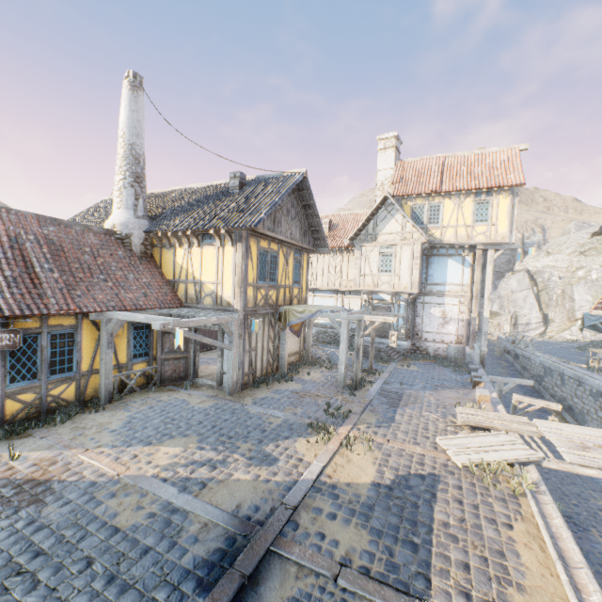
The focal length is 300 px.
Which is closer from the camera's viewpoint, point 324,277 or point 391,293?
point 391,293

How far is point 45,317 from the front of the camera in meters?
8.07

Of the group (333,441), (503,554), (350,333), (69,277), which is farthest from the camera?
(350,333)

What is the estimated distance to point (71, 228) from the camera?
10266 millimetres

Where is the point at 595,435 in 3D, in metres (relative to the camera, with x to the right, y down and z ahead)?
(8.07, 3.69, 8.23)

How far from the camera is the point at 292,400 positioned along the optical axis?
10.5 m

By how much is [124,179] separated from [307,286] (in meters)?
9.19

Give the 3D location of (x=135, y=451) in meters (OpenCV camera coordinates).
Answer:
(-3.79, 3.45, 6.92)

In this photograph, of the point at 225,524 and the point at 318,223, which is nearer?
the point at 225,524

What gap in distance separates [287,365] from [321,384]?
2.50m

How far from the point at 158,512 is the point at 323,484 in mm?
3012

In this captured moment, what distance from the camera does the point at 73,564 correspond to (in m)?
4.10

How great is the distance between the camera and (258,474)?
6273 millimetres

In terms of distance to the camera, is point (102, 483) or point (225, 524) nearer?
point (225, 524)

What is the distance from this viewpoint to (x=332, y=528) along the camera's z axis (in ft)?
16.3

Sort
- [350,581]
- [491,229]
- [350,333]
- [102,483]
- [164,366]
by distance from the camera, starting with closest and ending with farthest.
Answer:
[350,581], [102,483], [164,366], [491,229], [350,333]

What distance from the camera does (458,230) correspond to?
17438mm

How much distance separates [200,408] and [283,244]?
7.39 m

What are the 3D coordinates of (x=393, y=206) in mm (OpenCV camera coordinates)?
(5767, -5884, 18734)

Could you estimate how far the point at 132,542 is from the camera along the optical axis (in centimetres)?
450

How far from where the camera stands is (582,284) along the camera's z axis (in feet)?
131

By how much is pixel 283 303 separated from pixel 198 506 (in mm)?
9141

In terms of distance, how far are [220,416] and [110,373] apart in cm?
381
